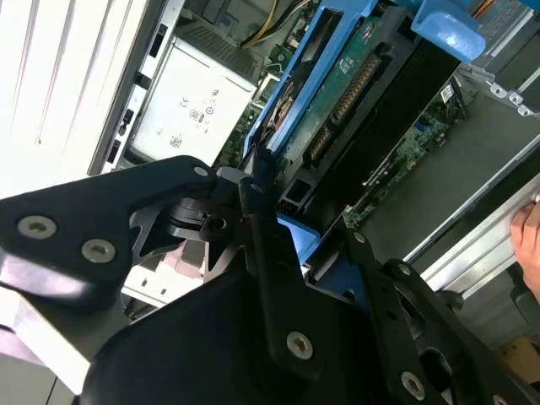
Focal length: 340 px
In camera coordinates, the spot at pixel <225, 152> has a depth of 47.2 centimetres.
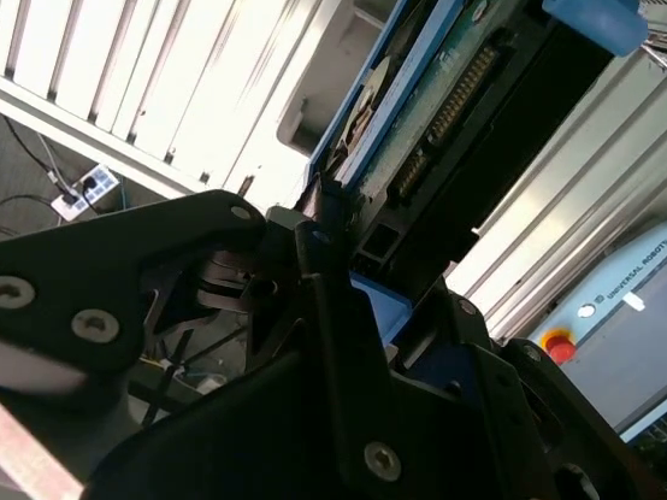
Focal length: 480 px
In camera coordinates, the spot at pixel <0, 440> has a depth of 6.3 centimetres.
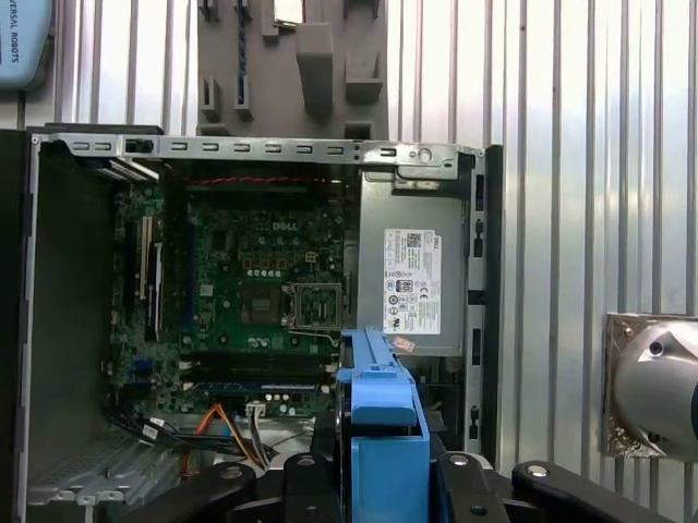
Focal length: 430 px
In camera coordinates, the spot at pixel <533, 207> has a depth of 48.9 centimetres.
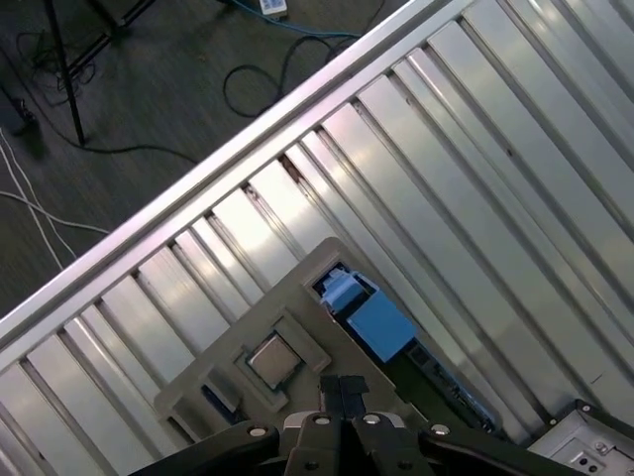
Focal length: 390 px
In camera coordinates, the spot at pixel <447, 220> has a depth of 34.2 centimetres.
